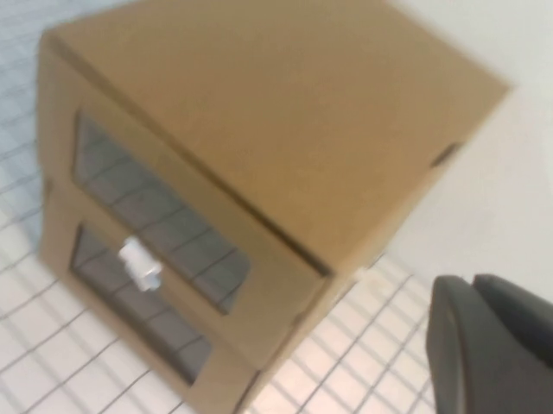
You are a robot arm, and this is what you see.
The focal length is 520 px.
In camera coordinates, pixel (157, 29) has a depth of 42 centimetres.
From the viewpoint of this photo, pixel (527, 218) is 61 centimetres away.
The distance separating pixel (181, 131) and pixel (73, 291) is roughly 30 centimetres.
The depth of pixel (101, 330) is 57 centimetres.
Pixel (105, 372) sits 54 centimetres from the camera.
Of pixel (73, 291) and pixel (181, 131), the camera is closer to pixel (181, 131).
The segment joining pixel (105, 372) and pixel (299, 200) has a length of 31 centimetres.
